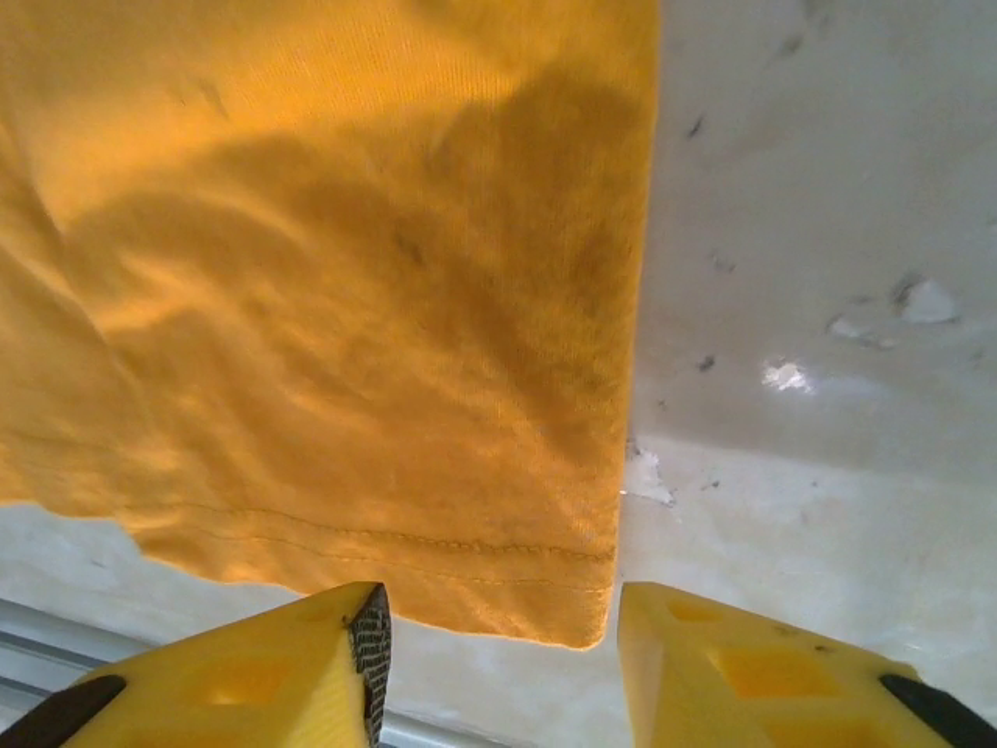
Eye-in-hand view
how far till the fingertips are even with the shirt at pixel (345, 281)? ~0.041m
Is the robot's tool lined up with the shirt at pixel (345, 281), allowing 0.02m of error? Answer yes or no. no
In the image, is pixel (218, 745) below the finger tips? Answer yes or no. yes
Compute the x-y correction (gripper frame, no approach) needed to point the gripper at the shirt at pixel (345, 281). left 0.029m / up 0.040m
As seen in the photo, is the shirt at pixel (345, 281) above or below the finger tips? above
